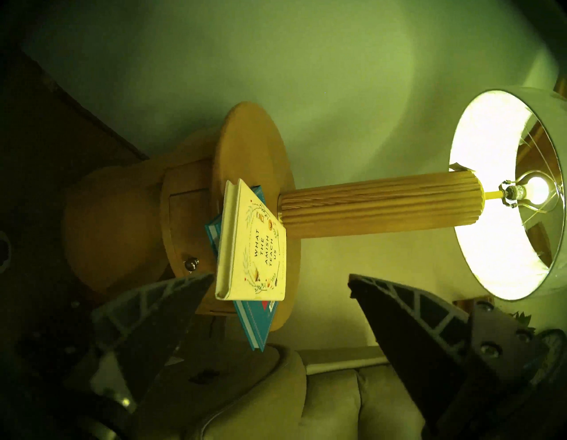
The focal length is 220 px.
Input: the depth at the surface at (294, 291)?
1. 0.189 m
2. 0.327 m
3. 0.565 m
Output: 3. 0.565 m
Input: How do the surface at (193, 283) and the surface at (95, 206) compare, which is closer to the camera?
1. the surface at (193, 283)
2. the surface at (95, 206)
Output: 1. the surface at (193, 283)
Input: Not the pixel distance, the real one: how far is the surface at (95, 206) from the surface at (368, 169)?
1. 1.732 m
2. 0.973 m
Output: 2. 0.973 m
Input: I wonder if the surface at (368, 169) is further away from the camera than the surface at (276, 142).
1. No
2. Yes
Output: 2. Yes
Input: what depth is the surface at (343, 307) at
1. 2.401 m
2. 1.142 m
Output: 2. 1.142 m
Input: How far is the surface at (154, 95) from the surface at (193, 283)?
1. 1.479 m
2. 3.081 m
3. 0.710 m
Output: 3. 0.710 m
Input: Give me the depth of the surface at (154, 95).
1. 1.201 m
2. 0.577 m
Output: 2. 0.577 m
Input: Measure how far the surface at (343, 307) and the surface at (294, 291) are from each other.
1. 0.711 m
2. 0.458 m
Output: 1. 0.711 m
